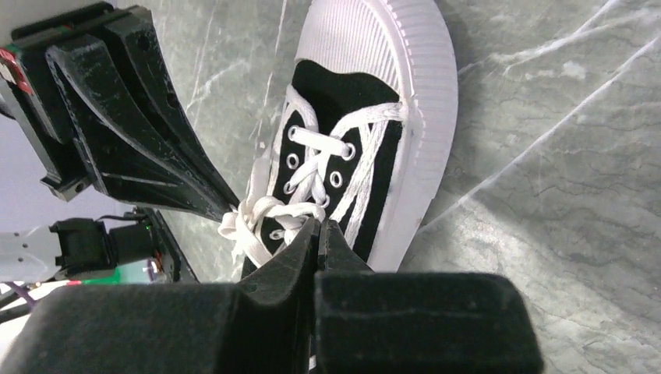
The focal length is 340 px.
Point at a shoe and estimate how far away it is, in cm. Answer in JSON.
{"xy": [350, 167], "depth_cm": 16.2}
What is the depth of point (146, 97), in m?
0.181
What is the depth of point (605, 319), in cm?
13.2
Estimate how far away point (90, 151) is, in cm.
18.0
